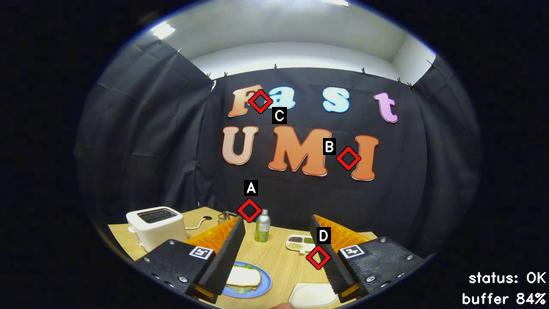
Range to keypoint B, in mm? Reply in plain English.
About 778 millimeters from the camera.

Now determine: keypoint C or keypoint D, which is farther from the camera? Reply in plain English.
Keypoint C sits farther back.

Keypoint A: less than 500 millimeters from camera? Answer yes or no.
No.

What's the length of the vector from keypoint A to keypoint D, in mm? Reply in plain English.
It's about 603 millimeters.

